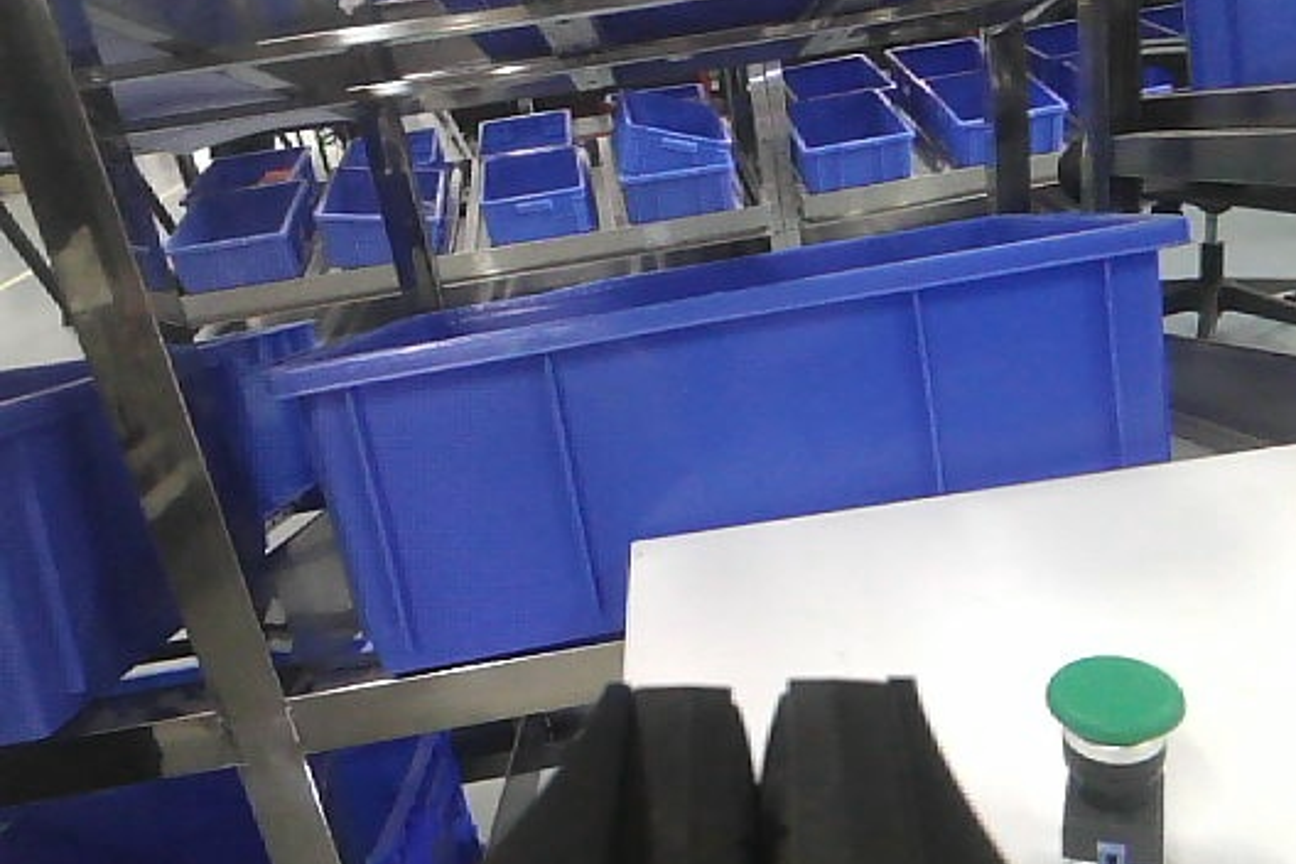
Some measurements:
Prompt: Jaw opening for the green button, in mm?
Response: 36mm

